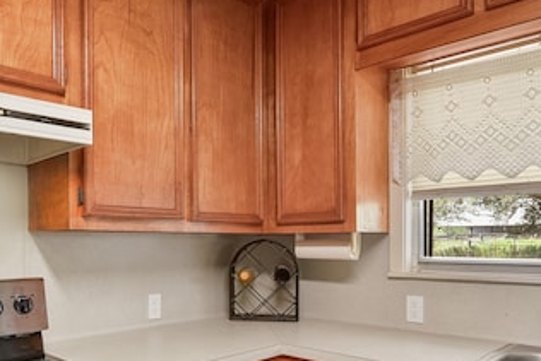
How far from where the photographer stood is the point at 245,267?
8.20 ft

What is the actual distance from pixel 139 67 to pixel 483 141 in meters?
1.30

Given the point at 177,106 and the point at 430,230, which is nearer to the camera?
the point at 177,106

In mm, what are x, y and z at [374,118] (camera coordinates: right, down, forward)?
(407, -241, 2215)

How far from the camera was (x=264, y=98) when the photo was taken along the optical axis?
238 centimetres

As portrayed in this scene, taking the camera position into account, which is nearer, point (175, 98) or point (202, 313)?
point (175, 98)

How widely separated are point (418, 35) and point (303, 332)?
1.20m

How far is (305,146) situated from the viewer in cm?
223

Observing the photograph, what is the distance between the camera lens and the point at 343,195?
6.91 ft

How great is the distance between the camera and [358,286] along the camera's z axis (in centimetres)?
230

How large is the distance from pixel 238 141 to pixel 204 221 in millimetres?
421

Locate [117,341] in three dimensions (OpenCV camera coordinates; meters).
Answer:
(-0.58, 0.60, 1.75)

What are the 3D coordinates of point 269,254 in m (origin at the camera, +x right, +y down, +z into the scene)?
(-0.02, 0.38, 2.54)

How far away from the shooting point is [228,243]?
8.34 feet

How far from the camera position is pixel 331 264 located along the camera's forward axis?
2.40 meters

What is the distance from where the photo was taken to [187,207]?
194 centimetres

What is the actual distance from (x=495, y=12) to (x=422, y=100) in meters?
0.45

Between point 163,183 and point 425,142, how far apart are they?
108 cm

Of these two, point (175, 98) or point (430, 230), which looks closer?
point (175, 98)

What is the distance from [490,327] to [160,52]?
1613 mm

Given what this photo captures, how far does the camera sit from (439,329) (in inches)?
81.3
